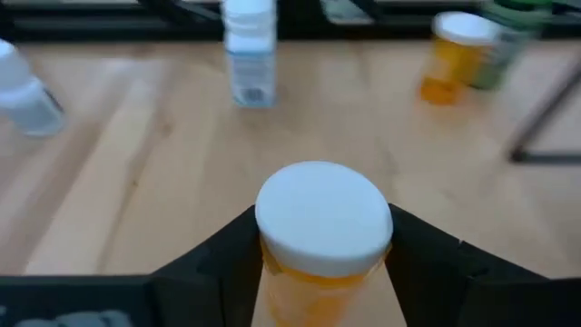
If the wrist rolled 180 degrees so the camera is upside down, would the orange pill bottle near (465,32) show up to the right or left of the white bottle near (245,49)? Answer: left
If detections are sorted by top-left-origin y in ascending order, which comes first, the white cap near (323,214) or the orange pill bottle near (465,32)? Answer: the orange pill bottle
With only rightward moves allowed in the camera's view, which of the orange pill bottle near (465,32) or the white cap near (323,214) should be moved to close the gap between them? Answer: the white cap
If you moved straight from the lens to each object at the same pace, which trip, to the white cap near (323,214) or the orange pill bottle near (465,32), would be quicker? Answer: the white cap
